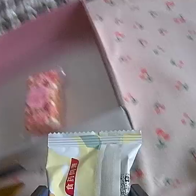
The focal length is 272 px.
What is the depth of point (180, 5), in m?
0.317
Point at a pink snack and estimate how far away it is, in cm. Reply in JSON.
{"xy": [44, 102], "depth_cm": 26.8}
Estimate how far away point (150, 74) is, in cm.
27.7
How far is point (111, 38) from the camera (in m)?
0.327
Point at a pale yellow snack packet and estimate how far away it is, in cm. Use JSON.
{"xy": [93, 194], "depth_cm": 12.8}
